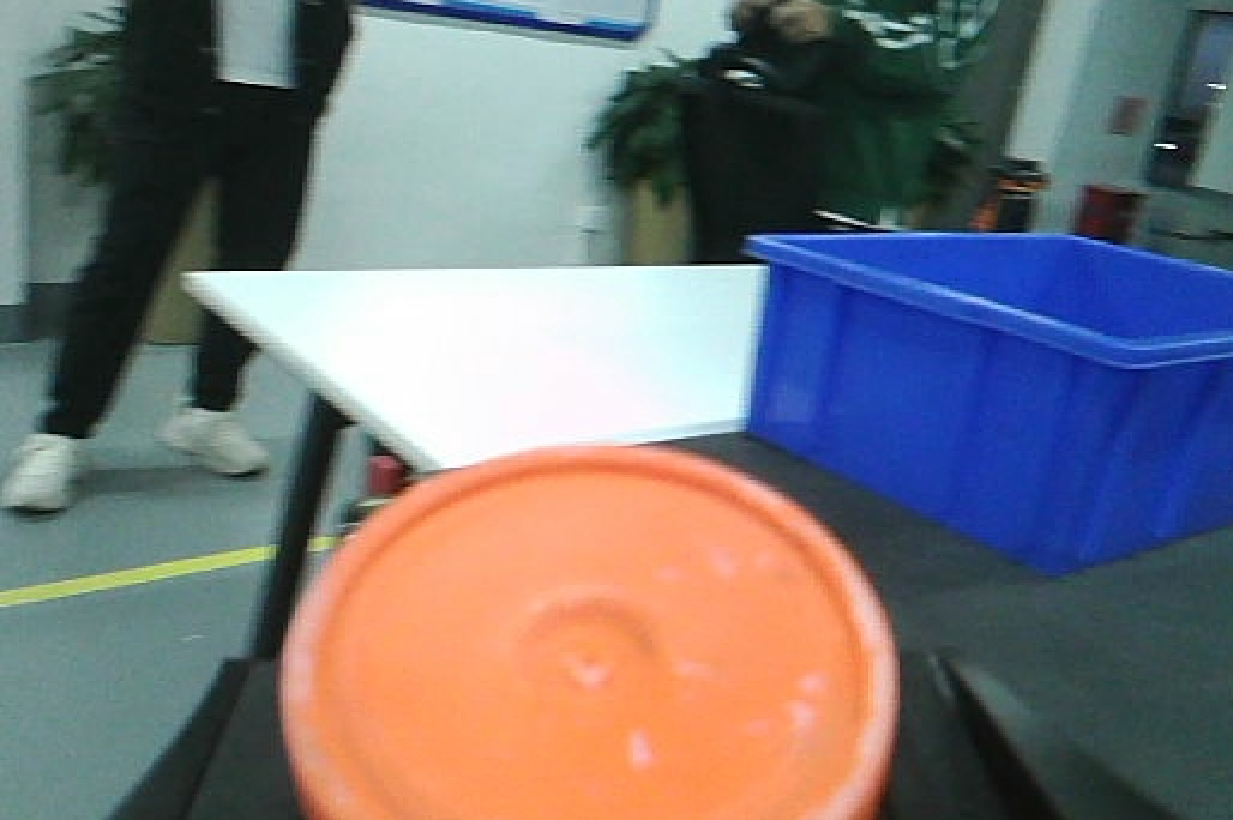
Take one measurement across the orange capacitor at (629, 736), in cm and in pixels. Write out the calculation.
Actual size ≈ 4.4 cm
Opposite edges: (281, 736), (893, 736)
Size in pixels = 893 - 281 = 612 px
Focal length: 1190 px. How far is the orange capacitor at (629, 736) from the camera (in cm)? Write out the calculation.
Depth = focal length × actual size / size in pixels = 1190 × 4.4 / 612 = 8.6 cm
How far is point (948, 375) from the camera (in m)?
0.894
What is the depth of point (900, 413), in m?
0.934
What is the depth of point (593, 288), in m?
1.547
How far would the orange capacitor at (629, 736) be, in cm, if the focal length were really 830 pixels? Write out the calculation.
Depth = focal length × actual size / size in pixels = 830 × 4.4 / 612 = 6.0 cm
